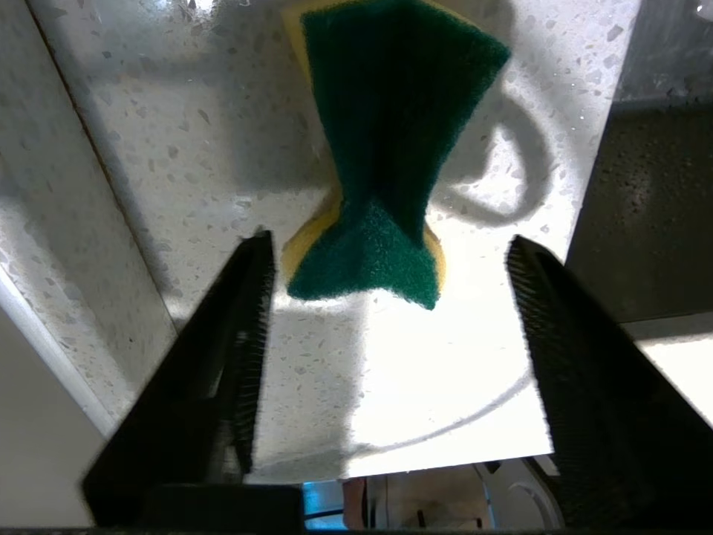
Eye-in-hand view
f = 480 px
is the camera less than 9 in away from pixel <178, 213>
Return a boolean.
true

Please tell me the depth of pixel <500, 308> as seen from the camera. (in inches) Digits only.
7.6

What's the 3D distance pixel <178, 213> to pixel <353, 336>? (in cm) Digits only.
8.4

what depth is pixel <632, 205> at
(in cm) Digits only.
31.6

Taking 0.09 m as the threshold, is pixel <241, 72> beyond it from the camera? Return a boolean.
true

